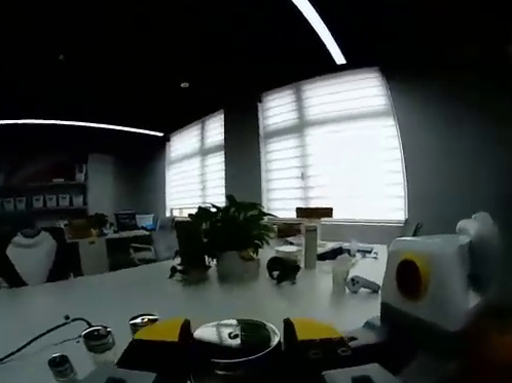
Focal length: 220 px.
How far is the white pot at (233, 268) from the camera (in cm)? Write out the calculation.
Actual span: about 18.7 cm
Opposite edges: (216, 266), (258, 266)
Span in pixels = 258 - 216 = 42 px
Distance from the camera = focal length * actual span / span in pixels = 220 * 18.7 / 42 = 98.0 cm
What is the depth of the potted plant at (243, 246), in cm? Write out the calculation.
Actual span: about 34.2 cm
Opposite edges: (225, 204), (257, 276)
Span in pixels = sqrt((257 - 225)^2 + (276 - 204)^2) = 79 px
Distance from the camera = focal length * actual span / span in pixels = 220 * 34.2 / 79 = 95.2 cm
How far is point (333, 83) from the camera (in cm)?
193.9
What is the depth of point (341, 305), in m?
0.590
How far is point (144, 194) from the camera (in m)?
4.772
